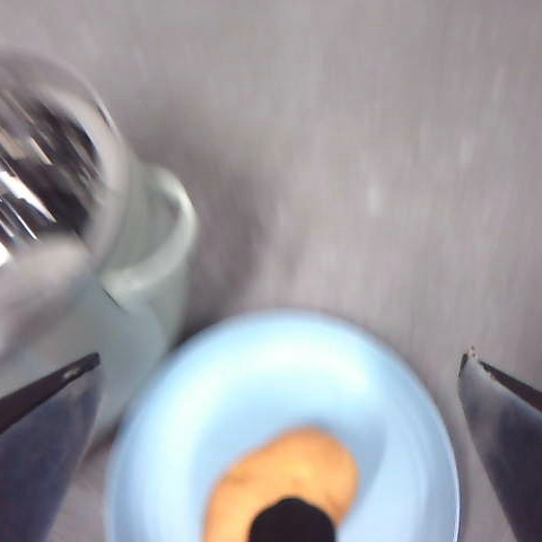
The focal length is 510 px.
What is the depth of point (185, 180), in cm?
43.8
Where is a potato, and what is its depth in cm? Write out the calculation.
Position in the image: (291, 475)
Edge pixels: (210, 497), (356, 468)
Span in the image = sqrt((356 - 210)**2 + (497 - 468)**2) = 149 px
Actual span ~ 7.7 cm
Distance from the camera = focal length * actual span / span in the image = 510 * 7.7 / 149 = 26.4 cm
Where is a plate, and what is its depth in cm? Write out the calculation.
Position in the image: (286, 374)
Edge pixels: (123, 426), (445, 426)
Span in the image = 445 - 123 = 322 px
Actual span ~ 19.2 cm
Distance from the camera = focal length * actual span / span in the image = 510 * 19.2 / 322 = 30.4 cm
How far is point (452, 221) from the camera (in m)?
0.387
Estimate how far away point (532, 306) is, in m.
0.346
